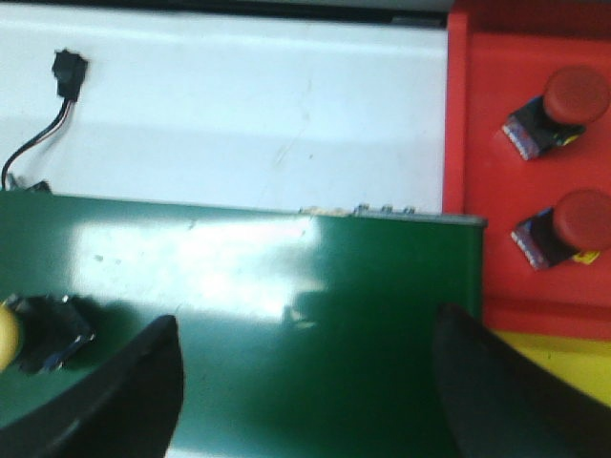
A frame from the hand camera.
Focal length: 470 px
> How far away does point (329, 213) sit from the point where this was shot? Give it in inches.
Roughly 11 inches
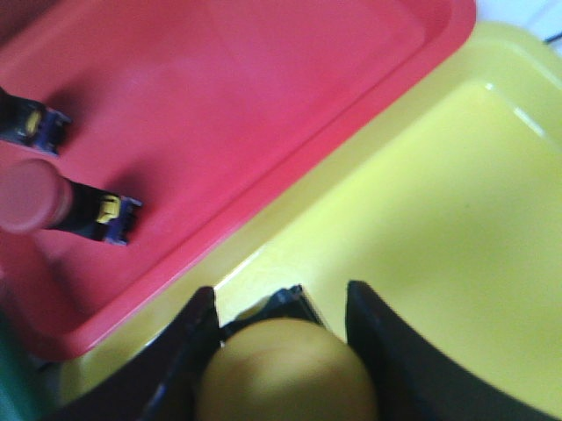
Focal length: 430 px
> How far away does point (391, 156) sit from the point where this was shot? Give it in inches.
Roughly 10 inches
